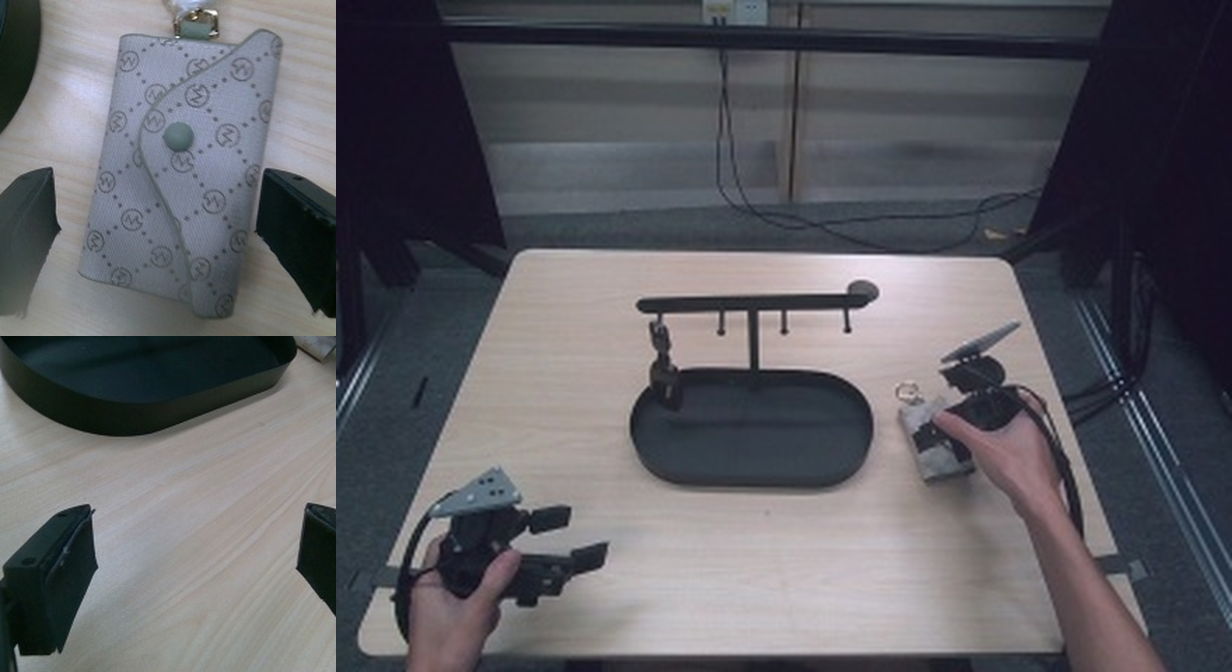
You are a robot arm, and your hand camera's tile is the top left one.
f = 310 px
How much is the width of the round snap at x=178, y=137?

about 0.010 metres

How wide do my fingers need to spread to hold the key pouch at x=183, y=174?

about 0.060 metres

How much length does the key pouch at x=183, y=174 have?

about 0.098 metres

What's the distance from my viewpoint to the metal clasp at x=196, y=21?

about 0.127 metres

